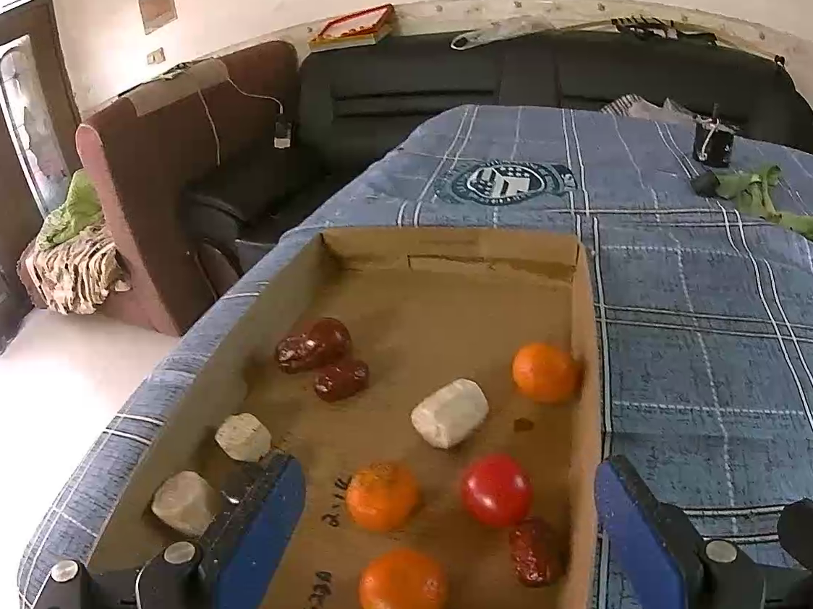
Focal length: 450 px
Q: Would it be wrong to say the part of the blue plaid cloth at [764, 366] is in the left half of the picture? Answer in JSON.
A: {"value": "yes"}
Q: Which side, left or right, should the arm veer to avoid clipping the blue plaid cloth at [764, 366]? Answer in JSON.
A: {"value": "left"}
